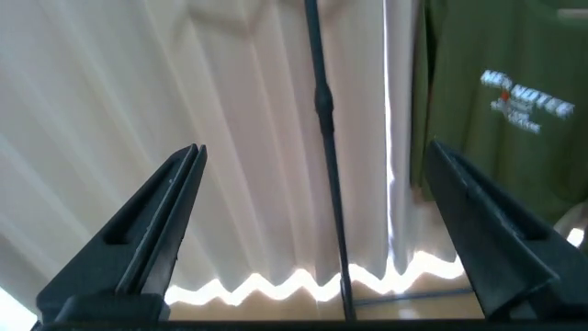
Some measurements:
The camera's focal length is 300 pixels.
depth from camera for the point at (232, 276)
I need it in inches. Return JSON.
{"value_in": 43.0}
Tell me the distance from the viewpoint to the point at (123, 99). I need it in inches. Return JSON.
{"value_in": 26.9}
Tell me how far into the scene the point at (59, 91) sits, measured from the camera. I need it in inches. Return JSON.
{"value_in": 26.8}
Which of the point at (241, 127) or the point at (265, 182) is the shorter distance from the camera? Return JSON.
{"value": "point at (241, 127)"}
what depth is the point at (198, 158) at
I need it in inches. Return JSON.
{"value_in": 6.2}
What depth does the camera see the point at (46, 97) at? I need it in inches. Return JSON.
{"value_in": 27.2}
